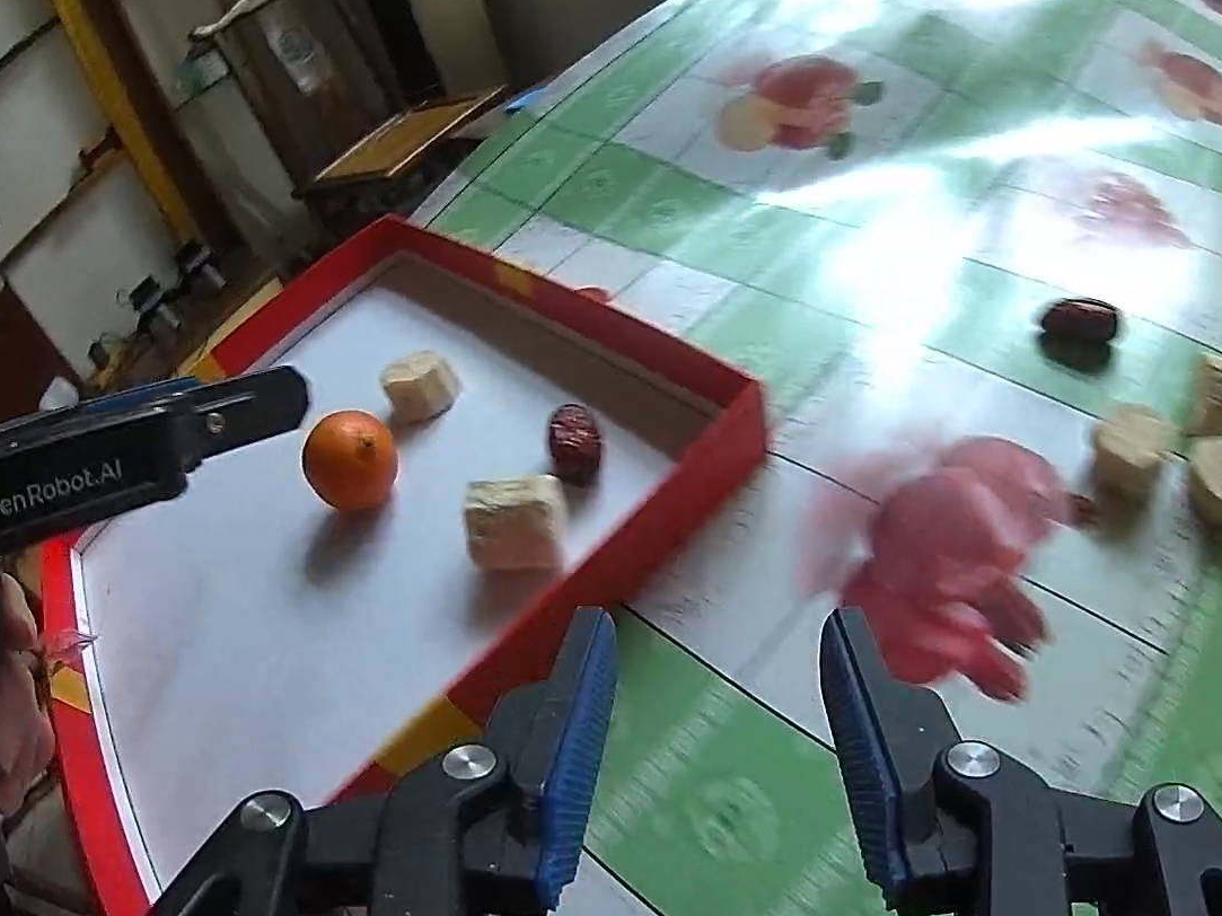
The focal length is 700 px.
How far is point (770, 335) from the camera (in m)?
0.261
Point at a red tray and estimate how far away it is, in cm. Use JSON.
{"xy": [688, 464], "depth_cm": 18.7}
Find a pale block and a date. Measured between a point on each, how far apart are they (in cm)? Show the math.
Pale block: pixel (516, 522), depth ≈ 18.7 cm
Date: pixel (576, 439), depth ≈ 21.4 cm
Difference in the image plane ≈ 2.7 cm
Depth difference = 21.4 - 18.7 = 2.7 cm
Distance = √(difference in the image plane² + depth difference²) = √(2.7² + 2.7²) = 3.8 cm
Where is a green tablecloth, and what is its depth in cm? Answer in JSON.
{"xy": [737, 783], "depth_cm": 15.7}
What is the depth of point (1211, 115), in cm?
31.5
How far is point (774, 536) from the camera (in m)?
0.203
